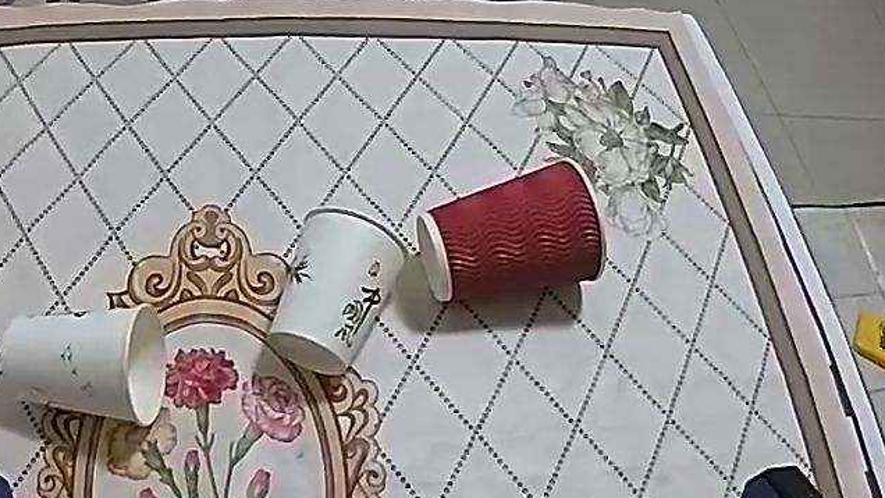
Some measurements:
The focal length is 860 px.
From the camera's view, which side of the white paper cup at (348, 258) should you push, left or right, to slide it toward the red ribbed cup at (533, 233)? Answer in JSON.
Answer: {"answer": "left"}
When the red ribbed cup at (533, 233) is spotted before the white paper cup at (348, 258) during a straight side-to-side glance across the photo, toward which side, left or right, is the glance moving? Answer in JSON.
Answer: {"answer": "left"}
